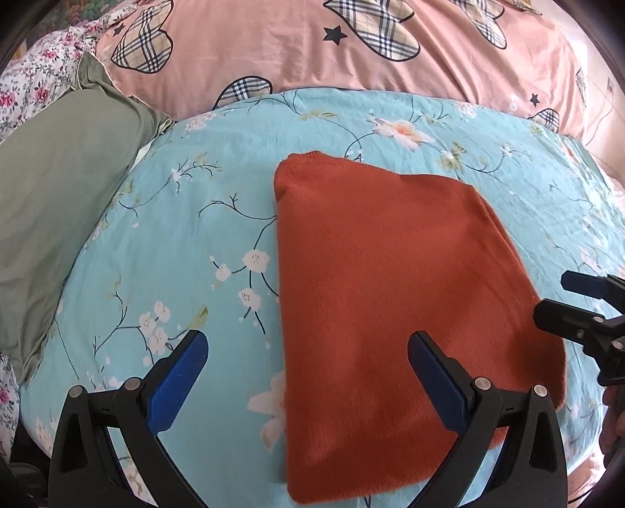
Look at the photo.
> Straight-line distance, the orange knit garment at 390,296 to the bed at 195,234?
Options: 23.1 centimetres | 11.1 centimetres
23.1 centimetres
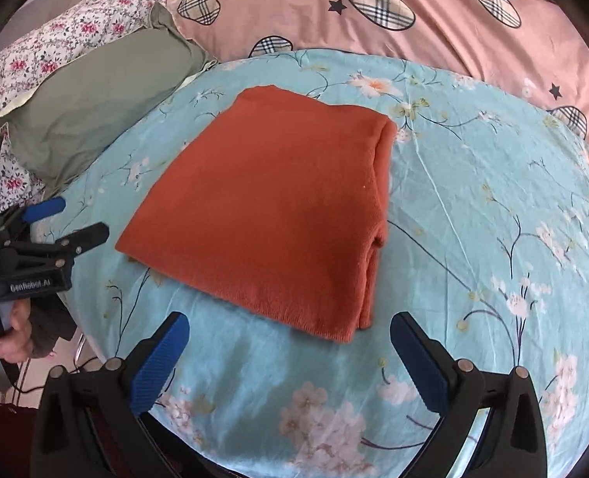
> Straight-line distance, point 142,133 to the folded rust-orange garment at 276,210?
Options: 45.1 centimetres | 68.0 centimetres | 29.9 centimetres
45.1 centimetres
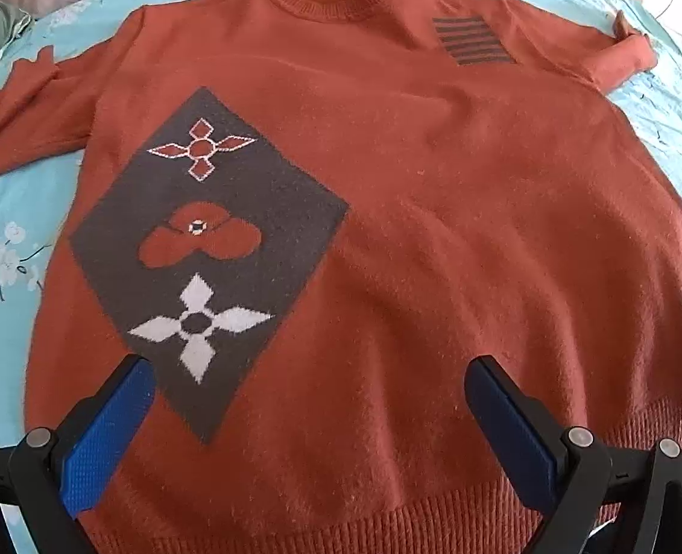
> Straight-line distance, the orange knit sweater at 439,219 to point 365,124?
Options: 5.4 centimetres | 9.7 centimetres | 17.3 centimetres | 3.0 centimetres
9.7 centimetres
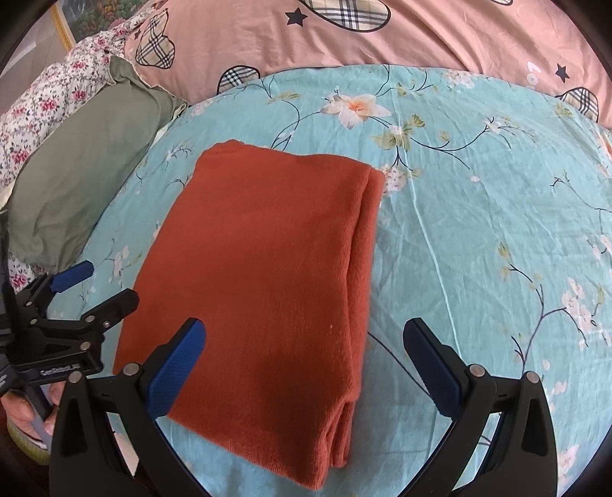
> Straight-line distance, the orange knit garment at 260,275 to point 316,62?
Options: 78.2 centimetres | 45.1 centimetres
45.1 centimetres
